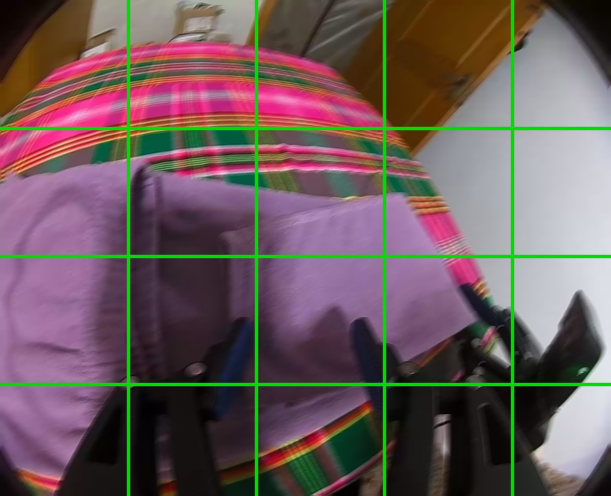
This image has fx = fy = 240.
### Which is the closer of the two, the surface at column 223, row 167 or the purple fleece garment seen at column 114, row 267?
The purple fleece garment seen at column 114, row 267 is closest.

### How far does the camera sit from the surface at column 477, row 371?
It's roughly 4.9 in from the lens.

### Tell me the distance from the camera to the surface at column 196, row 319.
Approximately 4.5 in.

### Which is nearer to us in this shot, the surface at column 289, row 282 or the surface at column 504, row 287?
Looks like the surface at column 289, row 282.

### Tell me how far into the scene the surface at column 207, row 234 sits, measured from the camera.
Maybe 5.2 in.

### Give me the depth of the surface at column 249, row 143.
I'd say 8.3 in.

